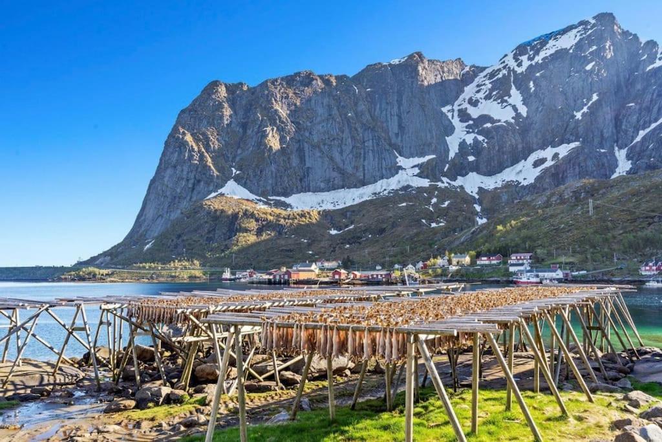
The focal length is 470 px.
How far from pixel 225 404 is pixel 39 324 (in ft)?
164

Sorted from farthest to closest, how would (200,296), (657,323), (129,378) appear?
(657,323), (200,296), (129,378)

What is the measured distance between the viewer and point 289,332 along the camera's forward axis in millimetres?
13578

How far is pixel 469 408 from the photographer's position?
16.8 meters

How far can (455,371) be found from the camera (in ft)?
68.1

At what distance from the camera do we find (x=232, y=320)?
1313cm

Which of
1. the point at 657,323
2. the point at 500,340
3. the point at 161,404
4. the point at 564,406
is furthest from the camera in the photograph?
the point at 657,323

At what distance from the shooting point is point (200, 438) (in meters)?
14.9

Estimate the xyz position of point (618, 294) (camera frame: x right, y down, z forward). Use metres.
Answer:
(25.00, 6.41, 40.97)

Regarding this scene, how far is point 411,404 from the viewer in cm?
1101

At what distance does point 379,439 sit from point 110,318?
2379 inches

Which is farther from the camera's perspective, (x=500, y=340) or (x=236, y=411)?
(x=500, y=340)

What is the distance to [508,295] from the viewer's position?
25375mm

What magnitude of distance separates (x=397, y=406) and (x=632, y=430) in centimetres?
759

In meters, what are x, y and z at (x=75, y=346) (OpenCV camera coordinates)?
(-23.55, 11.55, 43.38)

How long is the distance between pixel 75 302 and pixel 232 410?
16.3m

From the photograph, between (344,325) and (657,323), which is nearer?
(344,325)

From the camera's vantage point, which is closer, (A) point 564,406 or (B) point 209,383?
(A) point 564,406

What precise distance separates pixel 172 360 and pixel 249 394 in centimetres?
1285

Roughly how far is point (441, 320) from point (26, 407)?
1900 cm

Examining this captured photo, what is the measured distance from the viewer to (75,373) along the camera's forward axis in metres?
26.7

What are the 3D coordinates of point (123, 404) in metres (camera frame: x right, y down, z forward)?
(-8.71, 7.69, 19.80)

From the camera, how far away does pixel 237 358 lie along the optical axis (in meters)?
13.0
